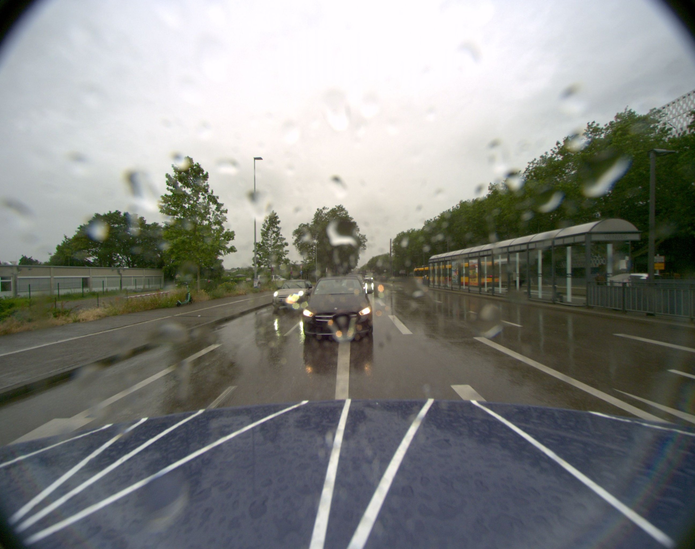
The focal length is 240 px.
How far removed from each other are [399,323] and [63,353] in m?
8.36

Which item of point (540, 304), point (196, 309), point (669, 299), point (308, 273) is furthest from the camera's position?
point (308, 273)

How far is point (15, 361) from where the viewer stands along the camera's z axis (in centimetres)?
477

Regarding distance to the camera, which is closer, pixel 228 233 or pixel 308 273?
pixel 228 233

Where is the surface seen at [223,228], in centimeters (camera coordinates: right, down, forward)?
(-841, -327, 1642)

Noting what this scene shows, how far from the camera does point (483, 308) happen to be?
1507 centimetres

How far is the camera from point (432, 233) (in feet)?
214

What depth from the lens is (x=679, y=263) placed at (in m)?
34.0

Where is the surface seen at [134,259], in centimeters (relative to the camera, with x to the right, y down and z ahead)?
(-4693, -397, 5347)

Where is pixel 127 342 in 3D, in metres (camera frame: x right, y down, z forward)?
(-5.70, 1.67, 6.29)

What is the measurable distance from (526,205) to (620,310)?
2757 centimetres

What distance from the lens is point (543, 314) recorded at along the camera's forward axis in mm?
9120

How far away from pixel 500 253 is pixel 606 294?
572 cm

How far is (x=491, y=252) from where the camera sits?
559 inches

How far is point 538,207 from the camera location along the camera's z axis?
29297 millimetres

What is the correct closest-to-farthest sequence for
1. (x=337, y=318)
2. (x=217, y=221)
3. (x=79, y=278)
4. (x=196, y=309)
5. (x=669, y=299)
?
(x=337, y=318) < (x=669, y=299) < (x=196, y=309) < (x=217, y=221) < (x=79, y=278)

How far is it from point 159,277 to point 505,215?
65345 mm

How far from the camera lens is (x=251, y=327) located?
328 inches

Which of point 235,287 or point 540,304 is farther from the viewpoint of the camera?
point 235,287

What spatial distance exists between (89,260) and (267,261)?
64.1 metres

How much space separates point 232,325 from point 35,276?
4111 cm

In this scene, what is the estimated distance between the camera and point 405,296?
1764 centimetres
